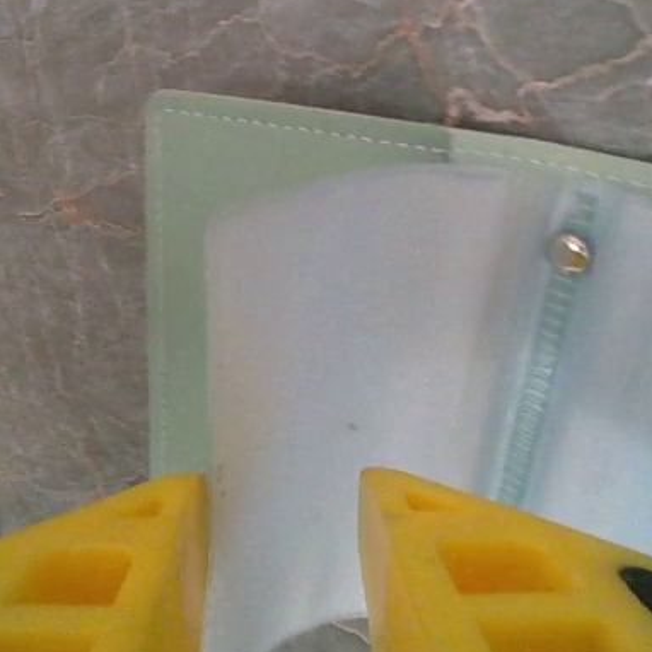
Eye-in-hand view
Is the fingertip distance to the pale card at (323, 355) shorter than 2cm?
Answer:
no
